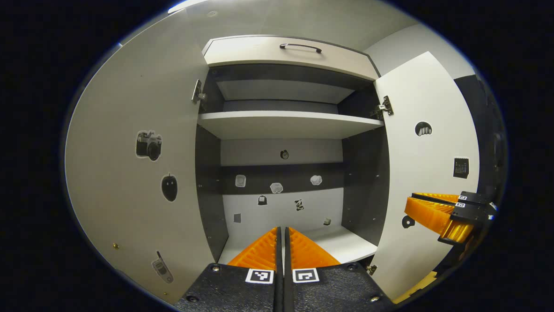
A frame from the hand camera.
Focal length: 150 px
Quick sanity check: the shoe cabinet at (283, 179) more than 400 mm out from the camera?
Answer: Yes
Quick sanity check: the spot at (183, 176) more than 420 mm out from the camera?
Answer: No
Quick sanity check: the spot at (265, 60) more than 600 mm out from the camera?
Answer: No
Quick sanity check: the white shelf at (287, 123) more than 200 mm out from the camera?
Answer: Yes
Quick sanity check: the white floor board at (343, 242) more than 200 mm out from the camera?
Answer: Yes
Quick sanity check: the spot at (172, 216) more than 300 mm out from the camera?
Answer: No
